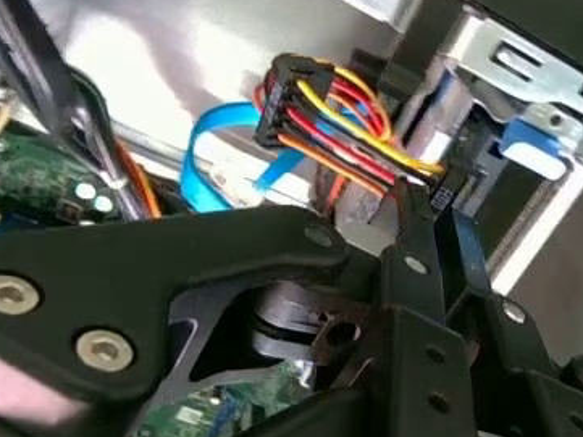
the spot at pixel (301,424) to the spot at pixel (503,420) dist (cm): 4
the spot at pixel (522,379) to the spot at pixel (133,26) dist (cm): 27
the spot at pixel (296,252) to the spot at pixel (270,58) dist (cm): 22
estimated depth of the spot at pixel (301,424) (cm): 8
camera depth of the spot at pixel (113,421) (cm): 7
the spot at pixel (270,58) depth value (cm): 32
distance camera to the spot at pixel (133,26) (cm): 31
